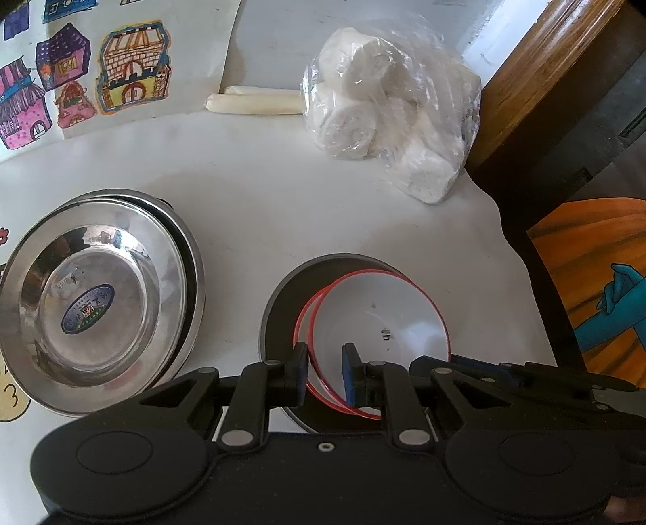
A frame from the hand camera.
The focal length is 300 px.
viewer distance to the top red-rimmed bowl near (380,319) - 19.7 cm
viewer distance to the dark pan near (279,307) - 17.9 cm
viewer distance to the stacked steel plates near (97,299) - 17.6 cm
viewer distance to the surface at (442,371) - 9.5 cm
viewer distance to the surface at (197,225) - 23.6 cm
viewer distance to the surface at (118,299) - 18.3 cm
